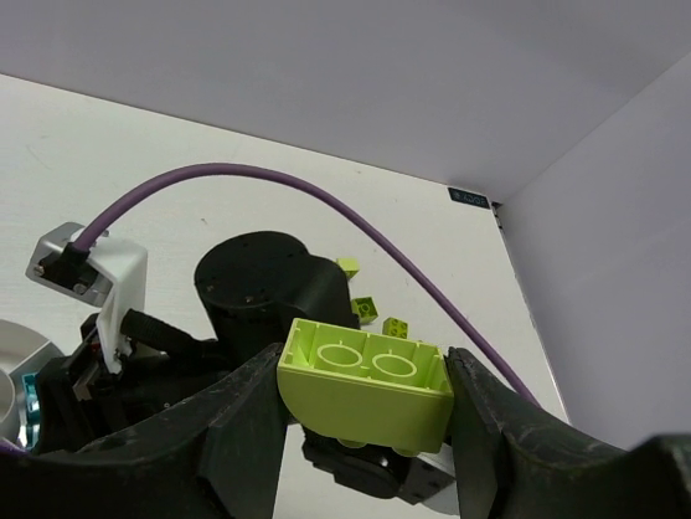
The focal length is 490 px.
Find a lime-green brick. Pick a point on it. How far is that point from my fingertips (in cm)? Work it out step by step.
Where the fingertips would meet: pixel (370, 357), depth ≈ 14.9 cm
Lime-green brick: pixel (356, 385), depth ≈ 12.5 cm
Forward = object depth - fingertip depth = 12.5 - 14.9 = -2.4 cm
Right of the fingertips ≈ -0.3 cm
Down from the fingertips ≈ 0.4 cm
Total distance = √(forward² + right² + down²) = √((-2.4)² + (-0.3)² + 0.4²) = 2.5 cm
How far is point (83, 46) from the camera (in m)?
0.565
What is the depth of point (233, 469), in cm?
8.6
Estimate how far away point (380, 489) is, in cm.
25.6
